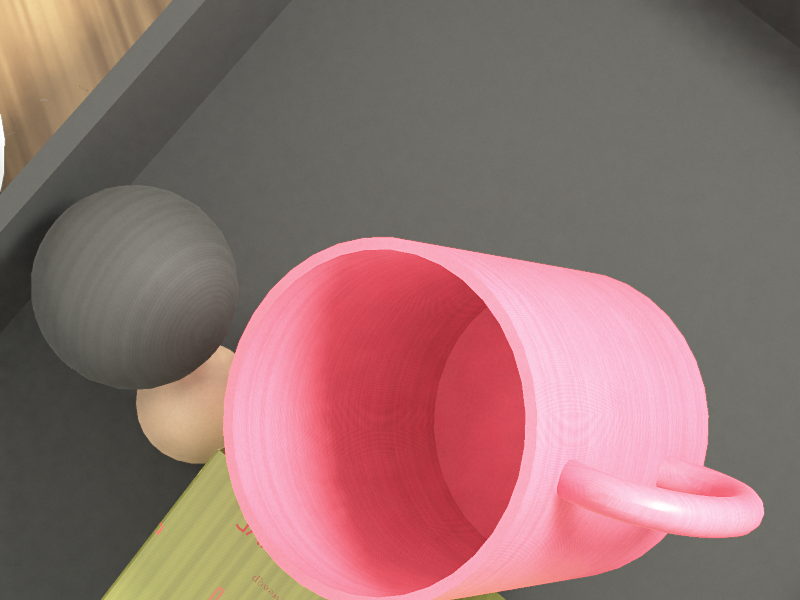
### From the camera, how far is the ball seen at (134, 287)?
19.6 inches

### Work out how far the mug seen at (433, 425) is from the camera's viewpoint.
20.8 inches

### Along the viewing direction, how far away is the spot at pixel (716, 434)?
22.7 inches

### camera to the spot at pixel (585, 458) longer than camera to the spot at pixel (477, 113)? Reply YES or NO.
NO

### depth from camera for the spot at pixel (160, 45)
20.7 inches

